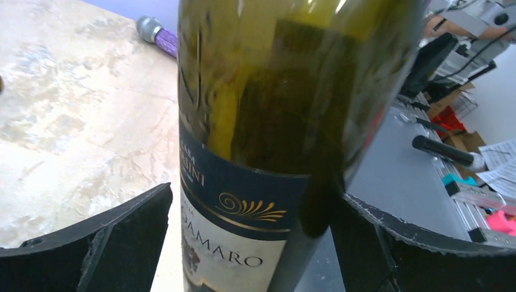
<question>Measure how far the bottle near [294, 65] is from the gripper's fingertips.
a: 96 mm
b: 45 mm
c: 208 mm
d: 450 mm</question>
<answer>a</answer>
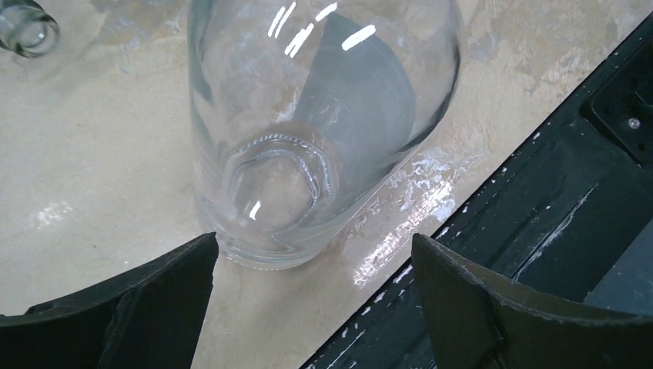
<question>Measure how far the bottle near [323, 76] is from the gripper's fingertips.
a: 154 mm
b: 337 mm</question>
<answer>a</answer>
